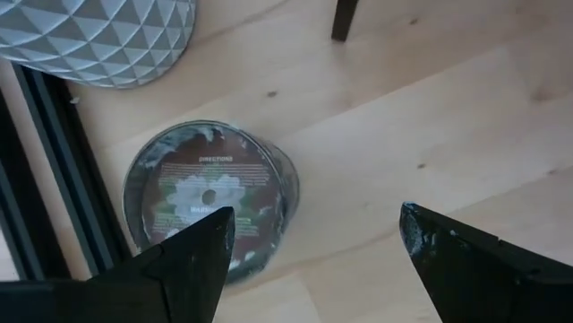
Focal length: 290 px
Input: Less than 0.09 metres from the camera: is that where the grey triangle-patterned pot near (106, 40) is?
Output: no
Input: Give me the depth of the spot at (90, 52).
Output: 0.158 metres
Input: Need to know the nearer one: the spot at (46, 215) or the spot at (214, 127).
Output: the spot at (214, 127)
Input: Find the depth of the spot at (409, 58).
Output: 0.200 metres
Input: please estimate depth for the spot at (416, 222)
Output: 0.094 metres
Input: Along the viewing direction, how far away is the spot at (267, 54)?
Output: 0.209 metres
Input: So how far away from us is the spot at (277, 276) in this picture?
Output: 0.209 metres
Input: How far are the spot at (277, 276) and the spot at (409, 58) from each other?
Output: 0.179 metres
